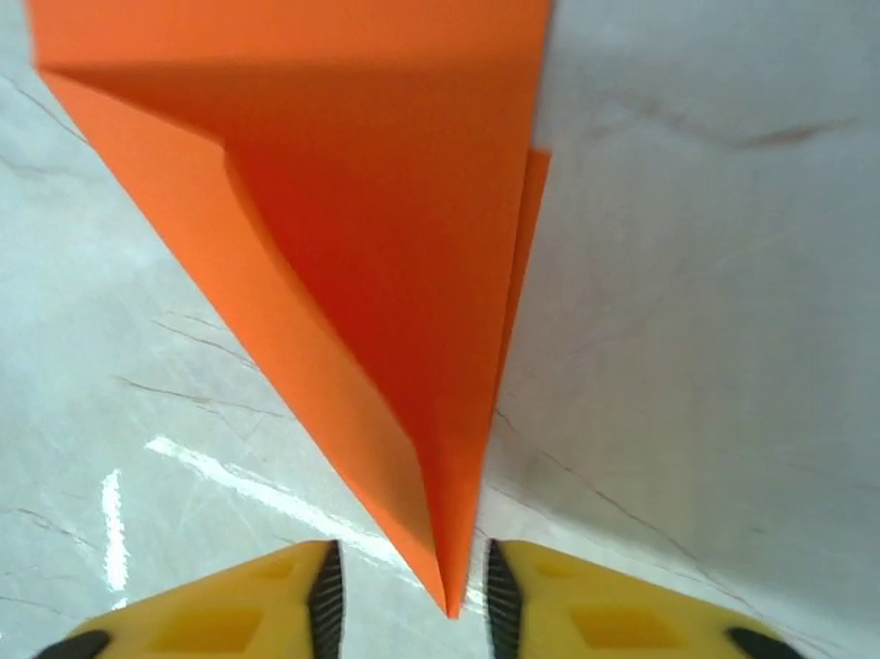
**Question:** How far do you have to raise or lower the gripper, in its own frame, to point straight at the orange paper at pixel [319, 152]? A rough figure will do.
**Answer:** 0.06 meters up

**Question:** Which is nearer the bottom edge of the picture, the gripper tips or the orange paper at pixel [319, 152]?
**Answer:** the gripper tips

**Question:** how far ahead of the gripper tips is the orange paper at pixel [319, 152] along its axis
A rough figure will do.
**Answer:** around 0.03 meters

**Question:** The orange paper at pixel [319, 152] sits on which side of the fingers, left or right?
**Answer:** left

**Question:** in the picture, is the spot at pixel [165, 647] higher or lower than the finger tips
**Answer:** lower

